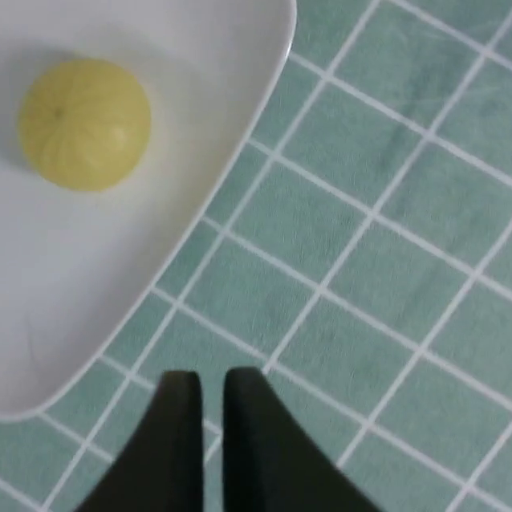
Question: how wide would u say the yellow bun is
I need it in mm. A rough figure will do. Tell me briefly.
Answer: Around 52 mm across.

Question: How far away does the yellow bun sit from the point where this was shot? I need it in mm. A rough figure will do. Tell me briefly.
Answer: 276 mm or so.

